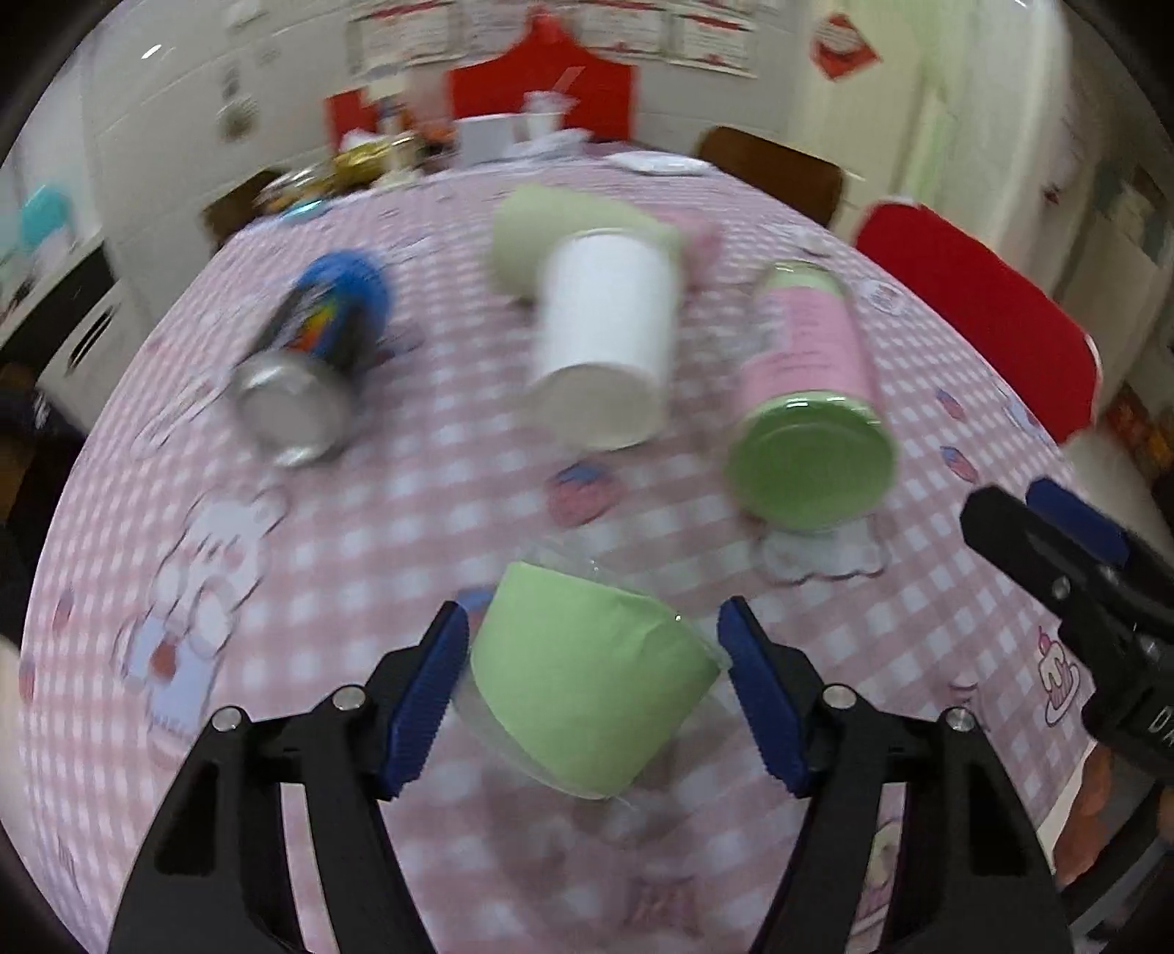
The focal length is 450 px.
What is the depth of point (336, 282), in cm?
18.1
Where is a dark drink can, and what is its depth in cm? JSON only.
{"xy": [295, 389], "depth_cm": 14.8}
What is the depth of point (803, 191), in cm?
60.7
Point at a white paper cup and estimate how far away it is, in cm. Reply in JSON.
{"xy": [609, 289], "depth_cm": 17.6}
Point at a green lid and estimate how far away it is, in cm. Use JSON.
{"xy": [813, 459], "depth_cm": 14.3}
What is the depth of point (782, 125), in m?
0.994
